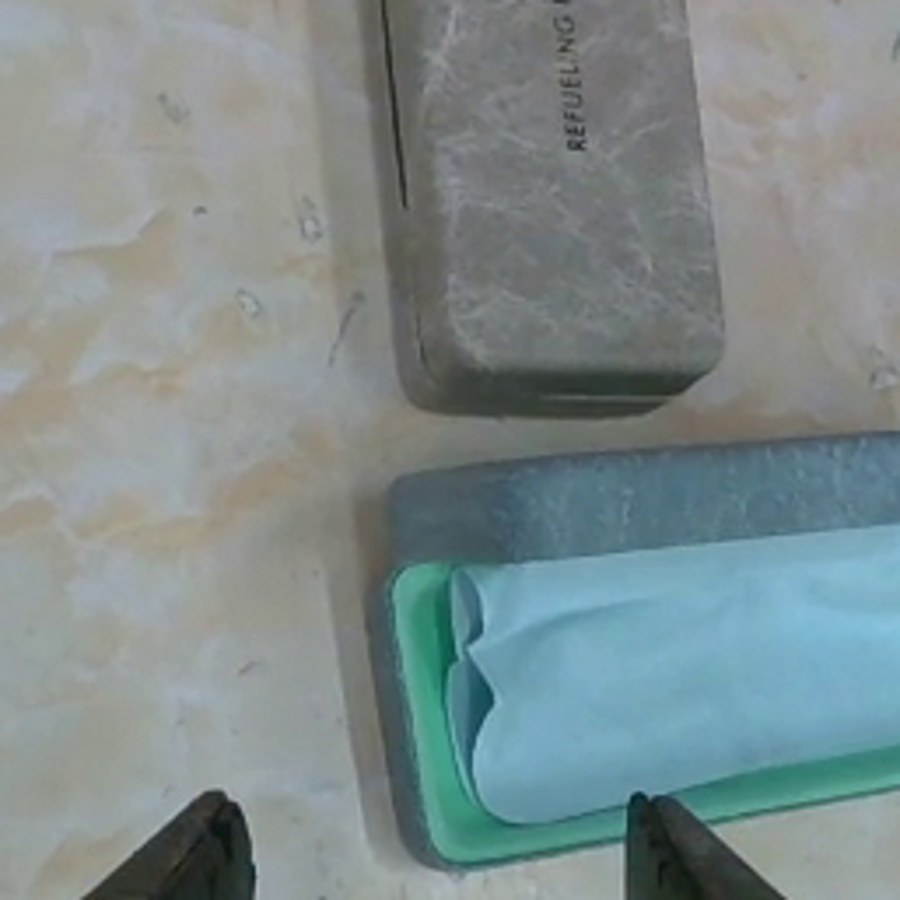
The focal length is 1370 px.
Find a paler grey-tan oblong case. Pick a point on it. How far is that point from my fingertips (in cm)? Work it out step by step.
Where the fingertips would meet: at (439, 833), depth ≈ 14.9 cm
Paler grey-tan oblong case: at (558, 288), depth ≈ 28.7 cm
Forward = object depth − fingertip depth = 28.7 − 14.9 = 13.8 cm
Right of the fingertips ≈ 2.6 cm
Down from the fingertips ≈ -9.6 cm
Total distance = √(forward² + right² + down²) = √(13.8² + 2.6² + (-9.6)²) = 17.0 cm
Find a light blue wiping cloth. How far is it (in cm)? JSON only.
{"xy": [611, 681], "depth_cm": 30.8}
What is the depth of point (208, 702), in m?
0.28
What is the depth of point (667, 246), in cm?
29.6
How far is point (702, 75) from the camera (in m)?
0.35
